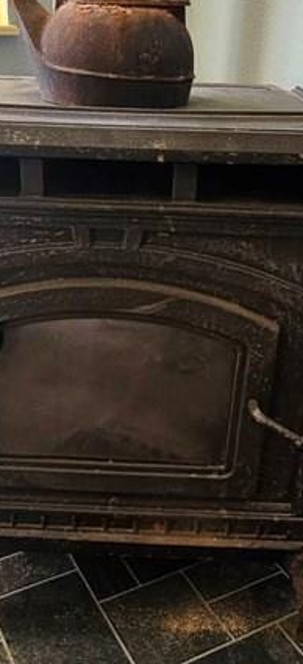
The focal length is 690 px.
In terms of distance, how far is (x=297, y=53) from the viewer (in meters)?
1.56

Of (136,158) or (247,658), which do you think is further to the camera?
(247,658)

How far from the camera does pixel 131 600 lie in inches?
50.4

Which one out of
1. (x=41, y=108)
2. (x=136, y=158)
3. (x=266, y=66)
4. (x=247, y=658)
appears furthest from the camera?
(x=266, y=66)

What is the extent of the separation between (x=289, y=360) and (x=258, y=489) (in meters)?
0.23

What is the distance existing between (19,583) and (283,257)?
823mm

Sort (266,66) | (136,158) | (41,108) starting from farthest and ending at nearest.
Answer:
1. (266,66)
2. (41,108)
3. (136,158)

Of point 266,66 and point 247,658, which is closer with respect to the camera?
point 247,658

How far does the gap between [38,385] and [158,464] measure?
22 cm

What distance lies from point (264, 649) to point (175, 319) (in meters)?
0.65

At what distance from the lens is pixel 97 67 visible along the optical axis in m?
0.98

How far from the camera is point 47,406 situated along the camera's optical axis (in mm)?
1011

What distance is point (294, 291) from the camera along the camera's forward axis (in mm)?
923

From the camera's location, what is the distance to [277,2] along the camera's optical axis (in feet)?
5.19

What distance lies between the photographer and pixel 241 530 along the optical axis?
1097mm

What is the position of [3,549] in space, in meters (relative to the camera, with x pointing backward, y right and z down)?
(-1.12, -0.25, 0.36)

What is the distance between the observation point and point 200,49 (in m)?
1.85

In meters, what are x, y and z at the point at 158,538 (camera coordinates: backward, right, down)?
(-1.10, 0.01, 0.33)

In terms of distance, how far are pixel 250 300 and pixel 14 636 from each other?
73cm

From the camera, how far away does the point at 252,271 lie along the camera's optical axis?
91 centimetres

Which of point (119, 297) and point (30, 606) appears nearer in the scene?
point (119, 297)

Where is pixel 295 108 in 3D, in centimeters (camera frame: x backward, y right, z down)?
(-108, 22, -34)

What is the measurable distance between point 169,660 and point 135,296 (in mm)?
654
